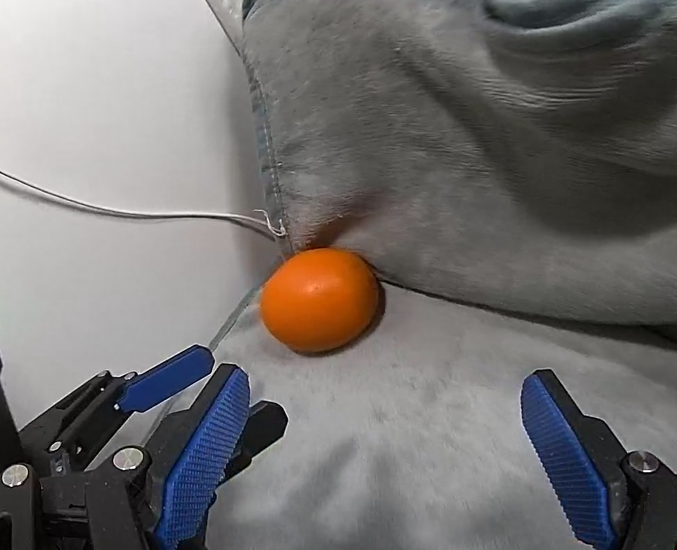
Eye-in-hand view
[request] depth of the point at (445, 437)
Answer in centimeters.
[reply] approximately 21.2 cm
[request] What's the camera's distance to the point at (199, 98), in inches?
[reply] approximately 11.1 in
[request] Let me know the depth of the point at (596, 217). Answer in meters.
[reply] approximately 0.166 m
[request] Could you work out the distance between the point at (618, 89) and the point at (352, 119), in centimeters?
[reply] approximately 15.5 cm
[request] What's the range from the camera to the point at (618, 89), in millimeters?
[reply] approximately 98 mm
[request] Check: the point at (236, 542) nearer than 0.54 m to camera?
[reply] yes
